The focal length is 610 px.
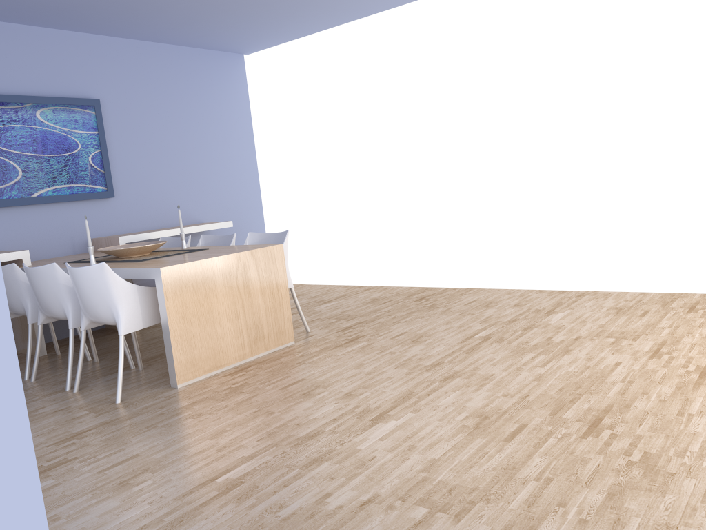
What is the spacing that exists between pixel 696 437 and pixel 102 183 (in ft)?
16.7

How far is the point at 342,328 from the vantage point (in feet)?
15.4

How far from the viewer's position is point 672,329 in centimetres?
372

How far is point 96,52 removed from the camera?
5667 mm

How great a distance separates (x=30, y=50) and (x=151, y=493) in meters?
4.42

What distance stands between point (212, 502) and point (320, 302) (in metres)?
3.68

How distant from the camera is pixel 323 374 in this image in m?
3.57

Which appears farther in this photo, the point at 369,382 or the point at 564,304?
the point at 564,304

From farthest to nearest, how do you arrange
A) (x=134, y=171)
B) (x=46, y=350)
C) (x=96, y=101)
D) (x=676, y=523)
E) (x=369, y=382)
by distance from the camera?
(x=134, y=171) → (x=96, y=101) → (x=46, y=350) → (x=369, y=382) → (x=676, y=523)

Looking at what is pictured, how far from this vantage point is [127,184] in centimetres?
591

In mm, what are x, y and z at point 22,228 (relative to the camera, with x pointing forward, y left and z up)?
(5147, 2783, 310)

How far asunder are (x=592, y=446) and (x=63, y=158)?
4.87 metres

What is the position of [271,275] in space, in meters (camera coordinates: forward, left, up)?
(4.19, 0.56, -0.07)

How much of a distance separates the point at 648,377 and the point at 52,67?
523 cm

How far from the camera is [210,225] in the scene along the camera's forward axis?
6.12m

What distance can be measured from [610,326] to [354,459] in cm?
229

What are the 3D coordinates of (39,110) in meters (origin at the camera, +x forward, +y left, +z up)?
(5.19, 2.66, 1.31)

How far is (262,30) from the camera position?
614 cm

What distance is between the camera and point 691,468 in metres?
2.07

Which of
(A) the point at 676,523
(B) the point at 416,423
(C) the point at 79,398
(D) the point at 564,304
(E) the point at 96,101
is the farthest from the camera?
(E) the point at 96,101

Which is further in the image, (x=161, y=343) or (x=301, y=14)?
(x=301, y=14)

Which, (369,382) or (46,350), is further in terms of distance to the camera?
(46,350)

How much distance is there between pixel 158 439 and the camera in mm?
2842
